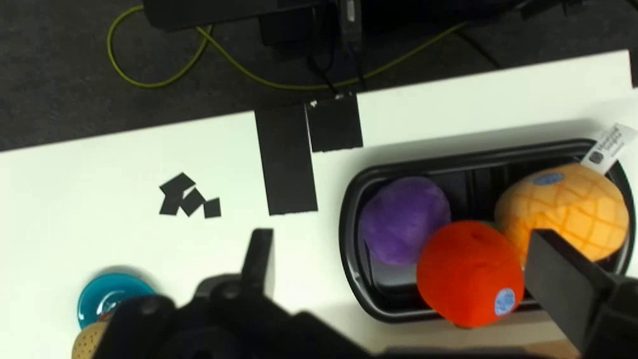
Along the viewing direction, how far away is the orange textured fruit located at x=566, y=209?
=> 0.359 metres
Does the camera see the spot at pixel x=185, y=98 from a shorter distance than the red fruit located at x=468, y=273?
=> no
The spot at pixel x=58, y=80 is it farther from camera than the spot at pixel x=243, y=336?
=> yes
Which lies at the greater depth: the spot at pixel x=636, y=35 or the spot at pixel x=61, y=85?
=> the spot at pixel x=61, y=85
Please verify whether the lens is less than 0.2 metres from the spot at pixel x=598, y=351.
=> yes
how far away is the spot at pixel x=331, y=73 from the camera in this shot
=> 1.214 metres
